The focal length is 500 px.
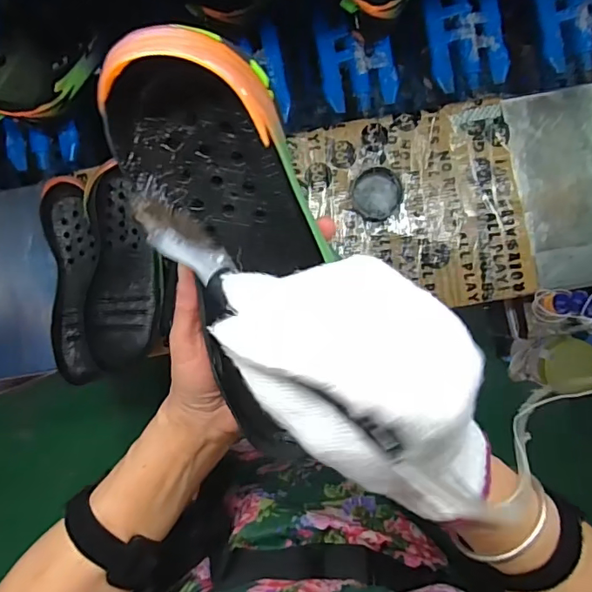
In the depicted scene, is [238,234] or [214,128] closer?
[214,128]

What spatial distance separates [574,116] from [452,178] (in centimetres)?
16.2

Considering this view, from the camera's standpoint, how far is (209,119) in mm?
240

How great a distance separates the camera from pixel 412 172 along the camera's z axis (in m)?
0.603

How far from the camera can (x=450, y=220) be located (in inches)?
23.92

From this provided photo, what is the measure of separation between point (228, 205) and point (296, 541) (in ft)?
0.807

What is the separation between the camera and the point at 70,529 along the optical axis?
1.075 ft

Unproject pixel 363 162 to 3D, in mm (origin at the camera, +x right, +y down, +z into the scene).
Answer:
(82, -162, 604)

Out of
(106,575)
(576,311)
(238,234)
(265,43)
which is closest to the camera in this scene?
(238,234)

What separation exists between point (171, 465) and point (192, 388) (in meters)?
0.057

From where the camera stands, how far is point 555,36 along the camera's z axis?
630 mm

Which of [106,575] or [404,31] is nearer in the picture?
[106,575]

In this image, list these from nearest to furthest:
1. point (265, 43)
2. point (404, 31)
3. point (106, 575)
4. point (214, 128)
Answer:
point (214, 128), point (106, 575), point (265, 43), point (404, 31)

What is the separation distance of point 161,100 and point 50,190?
1.320 ft

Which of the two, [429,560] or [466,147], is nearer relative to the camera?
[429,560]

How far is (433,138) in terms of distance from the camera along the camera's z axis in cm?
60.3

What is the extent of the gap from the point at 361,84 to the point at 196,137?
451 millimetres

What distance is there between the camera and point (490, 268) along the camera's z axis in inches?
23.82

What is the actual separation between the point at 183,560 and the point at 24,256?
718 mm

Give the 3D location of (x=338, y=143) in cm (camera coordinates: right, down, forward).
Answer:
(5.1, -18.6, 60.4)

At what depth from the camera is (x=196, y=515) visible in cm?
40.5

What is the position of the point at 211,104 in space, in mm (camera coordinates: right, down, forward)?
(-40, -91, 235)

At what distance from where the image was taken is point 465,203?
60.6 cm
